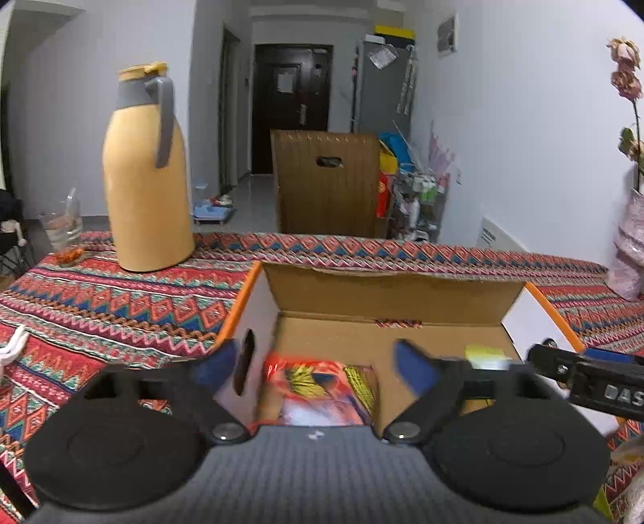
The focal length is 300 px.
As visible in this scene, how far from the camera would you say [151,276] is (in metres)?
0.399

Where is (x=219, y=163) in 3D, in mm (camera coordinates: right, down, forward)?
(-1129, -1222, 3191)

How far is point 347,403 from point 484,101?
169.3cm

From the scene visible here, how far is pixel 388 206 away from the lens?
1820mm

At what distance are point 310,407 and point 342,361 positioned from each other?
3.62 inches

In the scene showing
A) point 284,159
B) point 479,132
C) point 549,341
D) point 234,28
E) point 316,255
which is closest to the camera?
point 549,341

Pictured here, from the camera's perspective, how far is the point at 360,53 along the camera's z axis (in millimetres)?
2271

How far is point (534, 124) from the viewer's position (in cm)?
89.0

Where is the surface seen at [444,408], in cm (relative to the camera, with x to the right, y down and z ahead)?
(3.3, 3.6, 6.8)

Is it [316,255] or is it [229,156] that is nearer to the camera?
[316,255]

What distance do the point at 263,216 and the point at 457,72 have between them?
2.096m

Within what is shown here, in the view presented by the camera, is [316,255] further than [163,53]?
No

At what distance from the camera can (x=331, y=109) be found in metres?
4.065

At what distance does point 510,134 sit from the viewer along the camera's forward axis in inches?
42.39

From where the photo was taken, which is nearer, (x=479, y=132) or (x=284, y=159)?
(x=284, y=159)

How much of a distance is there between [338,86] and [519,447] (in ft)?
15.444

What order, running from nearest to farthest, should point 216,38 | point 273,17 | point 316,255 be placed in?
1. point 316,255
2. point 216,38
3. point 273,17

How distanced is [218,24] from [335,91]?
6.973 feet

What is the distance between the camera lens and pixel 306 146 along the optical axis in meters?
0.970

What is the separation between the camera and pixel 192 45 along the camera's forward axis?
1.862 meters

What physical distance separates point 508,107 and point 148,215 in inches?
58.43

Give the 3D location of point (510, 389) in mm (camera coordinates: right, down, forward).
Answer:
(62, 38, 76)

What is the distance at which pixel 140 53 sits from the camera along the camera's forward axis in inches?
70.27
